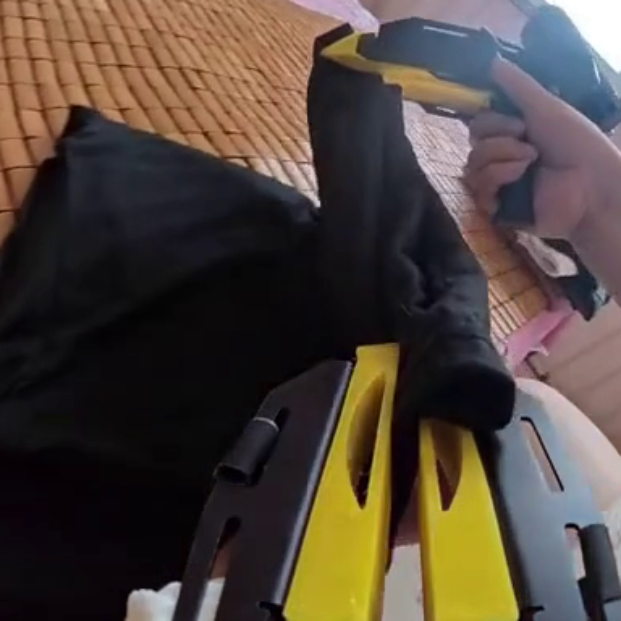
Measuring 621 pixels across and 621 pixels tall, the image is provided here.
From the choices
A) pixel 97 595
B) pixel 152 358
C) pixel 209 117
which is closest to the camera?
pixel 97 595

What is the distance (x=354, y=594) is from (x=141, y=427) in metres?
0.205

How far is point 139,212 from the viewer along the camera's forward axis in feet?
1.035

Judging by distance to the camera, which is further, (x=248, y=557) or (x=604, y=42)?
(x=604, y=42)

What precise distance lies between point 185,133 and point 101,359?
0.273 m

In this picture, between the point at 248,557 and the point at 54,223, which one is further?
the point at 54,223

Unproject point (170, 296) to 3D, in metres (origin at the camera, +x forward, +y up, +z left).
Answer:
(0.291, 0.009, 0.090)

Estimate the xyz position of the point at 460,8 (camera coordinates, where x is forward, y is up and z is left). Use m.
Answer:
(1.580, 1.260, -0.544)

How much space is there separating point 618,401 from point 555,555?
1.868 m

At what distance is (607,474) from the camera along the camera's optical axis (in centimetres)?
32.1

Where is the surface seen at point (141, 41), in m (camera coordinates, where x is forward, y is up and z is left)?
(0.489, 0.320, 0.217)

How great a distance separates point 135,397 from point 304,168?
0.350 m

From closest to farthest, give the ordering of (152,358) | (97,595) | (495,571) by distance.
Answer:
(495,571), (97,595), (152,358)

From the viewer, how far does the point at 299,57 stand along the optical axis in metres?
0.722

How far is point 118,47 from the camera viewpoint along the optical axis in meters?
0.457

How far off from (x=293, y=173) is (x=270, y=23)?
447 mm

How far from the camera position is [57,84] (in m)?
0.374

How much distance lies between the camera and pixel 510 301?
2.053ft

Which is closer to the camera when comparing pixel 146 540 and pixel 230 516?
pixel 230 516

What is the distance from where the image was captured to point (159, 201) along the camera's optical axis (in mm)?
331

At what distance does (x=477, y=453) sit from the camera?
3.24 inches

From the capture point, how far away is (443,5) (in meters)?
1.618

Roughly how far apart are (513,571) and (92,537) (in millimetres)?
206
